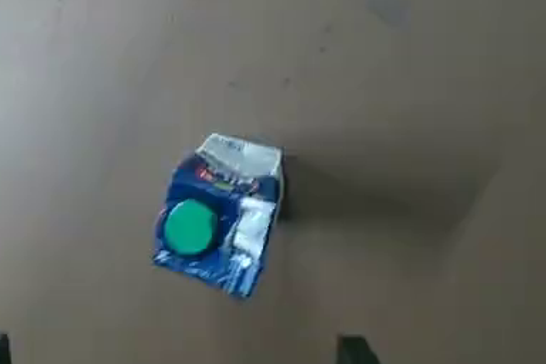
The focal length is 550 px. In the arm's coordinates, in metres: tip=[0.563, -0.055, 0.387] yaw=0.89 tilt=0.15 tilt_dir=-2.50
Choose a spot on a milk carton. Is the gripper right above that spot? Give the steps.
Milk carton: at (221, 215)
Where the gripper would land: (240, 211)
Error right in the image: about -0.012 m
Error up in the image: about -0.004 m
Image right, in the arm's axes = (cos(yaw), sin(yaw)) = (cos(0.89), sin(0.89)) = (0.629, 0.777)
Image up, in the arm's axes = (-sin(yaw), cos(yaw)) = (-0.777, 0.629)
Move = error right * image right + error up * image up = -0.012 * (0.629, 0.777) + (-0.004) * (-0.777, 0.629) = (-0.004, -0.012) m
New position = tip + move = (0.563, -0.055) + (-0.004, -0.012) = (0.559, -0.067) m
Distance to move = sqrt((-0.004)^2 + (-0.012)^2) = 0.013 m
Lined up (within 0.02 m)? 0.013 < 0.02, so yes
